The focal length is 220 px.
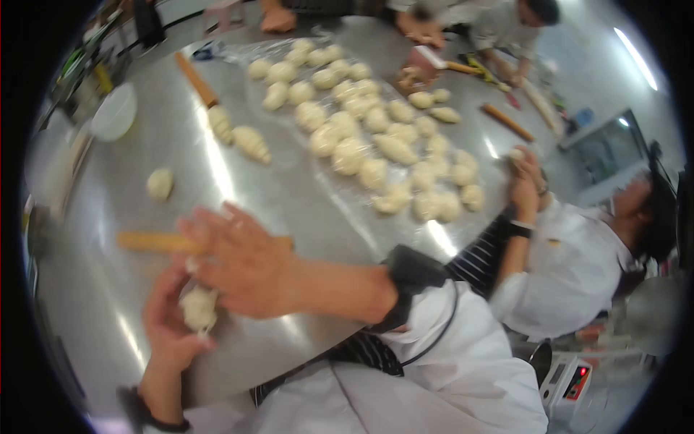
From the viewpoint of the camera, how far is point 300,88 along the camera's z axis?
13.54 inches

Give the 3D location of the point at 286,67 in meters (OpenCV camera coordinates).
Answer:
(-0.136, -0.299, 0.341)

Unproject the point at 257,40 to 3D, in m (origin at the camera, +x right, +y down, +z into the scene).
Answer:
(-0.268, -0.491, 0.407)

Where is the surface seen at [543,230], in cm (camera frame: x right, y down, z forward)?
(44.8, 2.4, 38.6)

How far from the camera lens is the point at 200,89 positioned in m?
0.281

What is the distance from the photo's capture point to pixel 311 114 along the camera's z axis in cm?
32.9

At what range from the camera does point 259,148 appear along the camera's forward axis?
28.8cm

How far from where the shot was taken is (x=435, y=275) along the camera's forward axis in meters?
0.224

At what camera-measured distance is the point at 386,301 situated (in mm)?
237

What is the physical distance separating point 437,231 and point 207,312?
0.362 m

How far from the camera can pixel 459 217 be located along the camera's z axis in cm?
37.7

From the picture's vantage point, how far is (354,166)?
0.327m

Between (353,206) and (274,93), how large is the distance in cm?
23.9

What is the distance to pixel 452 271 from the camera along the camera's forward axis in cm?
55.6

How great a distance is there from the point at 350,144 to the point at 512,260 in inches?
17.52

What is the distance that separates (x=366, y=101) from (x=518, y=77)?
3.469ft
